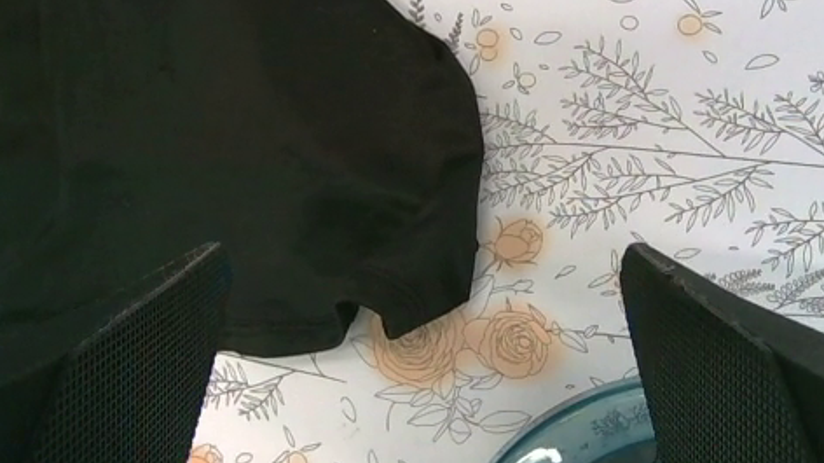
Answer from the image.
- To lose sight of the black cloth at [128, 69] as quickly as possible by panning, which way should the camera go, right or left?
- right
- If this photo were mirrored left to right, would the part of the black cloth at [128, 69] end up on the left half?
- no
